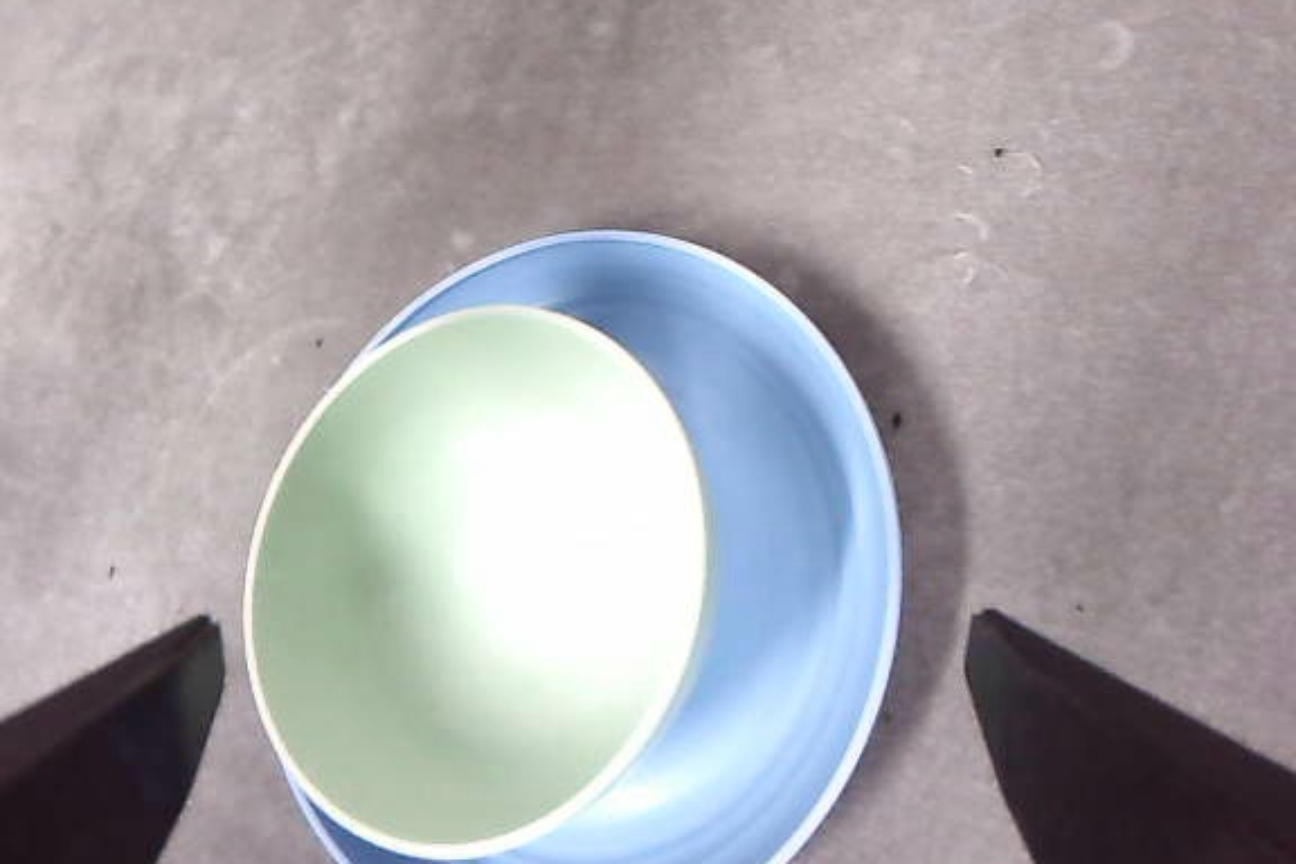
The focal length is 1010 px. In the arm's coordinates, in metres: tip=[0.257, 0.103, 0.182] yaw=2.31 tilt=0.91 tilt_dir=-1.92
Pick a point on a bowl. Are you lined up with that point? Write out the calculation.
Bowl: at (475, 574)
Where the gripper would land, going straight down: (922, 748)
Error right in the picture ≈ -0.108 m
Error up in the picture ≈ 0.046 m
Picture right, in the arm's axes = (cos(yaw), sin(yaw)) = (cos(2.31), sin(2.31)) = (-0.674, 0.739)
Picture up, in the arm's axes = (-sin(yaw), cos(yaw)) = (-0.739, -0.674)
Move = error right · picture right + error up · picture up = -0.108 · (-0.674, 0.739) + 0.046 · (-0.739, -0.674) = (0.039, -0.111) m
Target = tip + move = (0.257, 0.103) + (0.039, -0.111) = (0.296, -0.008) m
Distance to move = √(0.039² + (-0.111)²) = 0.118 m
Lined up (within 0.02 m)? 0.118 ≥ 0.02, so no
